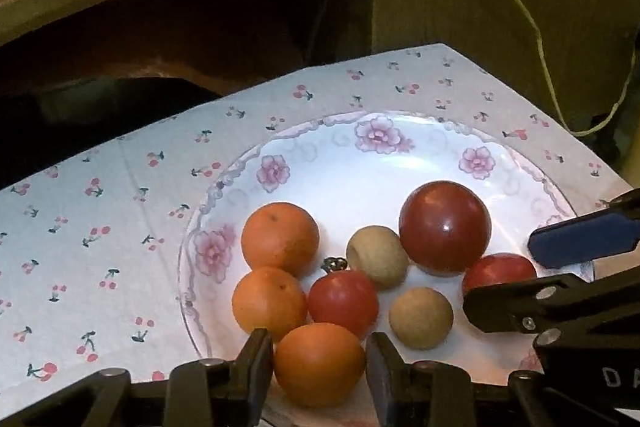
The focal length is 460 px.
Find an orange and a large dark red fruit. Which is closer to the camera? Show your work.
Orange: at (320, 365), depth ≈ 15.1 cm
Large dark red fruit: at (445, 227), depth ≈ 18.3 cm
Compare the depths: 15.1 < 18.3
Closer to the camera: orange
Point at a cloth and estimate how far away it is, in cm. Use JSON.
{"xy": [41, 252], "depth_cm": 23.7}
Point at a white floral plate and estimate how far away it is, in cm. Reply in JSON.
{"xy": [378, 160], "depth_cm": 24.8}
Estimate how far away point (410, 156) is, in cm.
24.6
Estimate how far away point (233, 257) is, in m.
0.209
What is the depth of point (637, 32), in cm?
46.1
